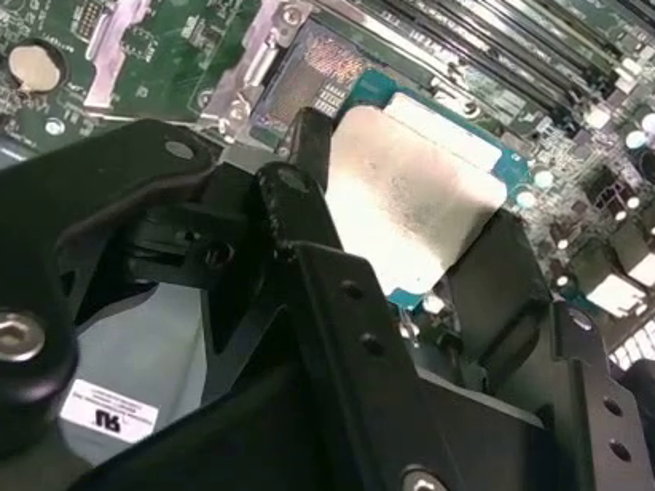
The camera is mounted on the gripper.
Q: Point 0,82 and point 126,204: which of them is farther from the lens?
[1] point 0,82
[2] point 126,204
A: 1
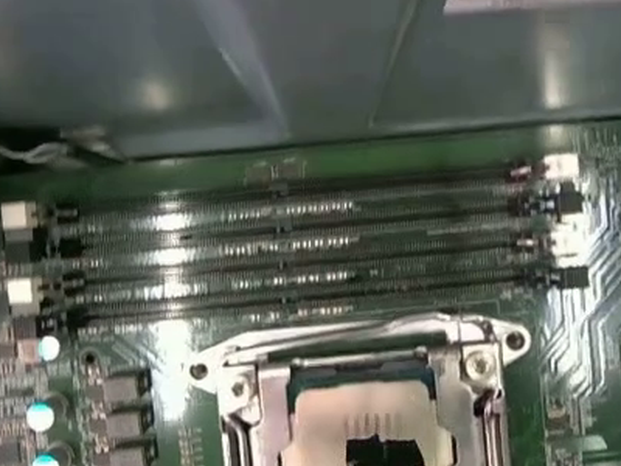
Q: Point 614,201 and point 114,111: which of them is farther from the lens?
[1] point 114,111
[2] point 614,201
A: 2
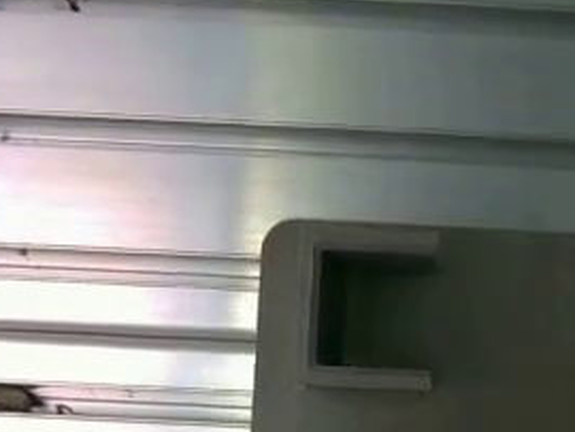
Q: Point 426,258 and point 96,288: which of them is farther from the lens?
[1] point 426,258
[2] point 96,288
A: 2
